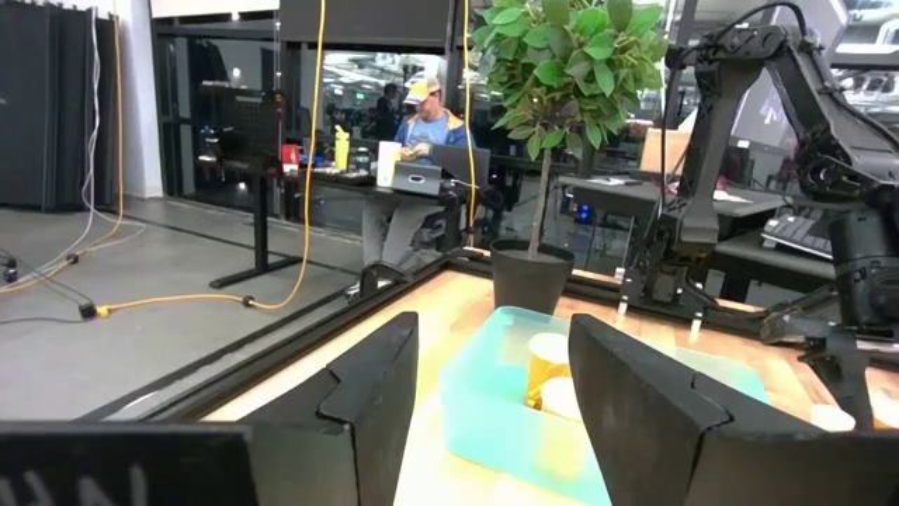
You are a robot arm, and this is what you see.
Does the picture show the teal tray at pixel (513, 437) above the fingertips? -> No.
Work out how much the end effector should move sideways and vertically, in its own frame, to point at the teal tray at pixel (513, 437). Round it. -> It's 3 cm right and 18 cm down.
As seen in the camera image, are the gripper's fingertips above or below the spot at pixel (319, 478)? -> The gripper's fingertips appear above the spot at pixel (319, 478) in the camera image.
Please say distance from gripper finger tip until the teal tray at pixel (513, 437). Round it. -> I estimate 25 cm.
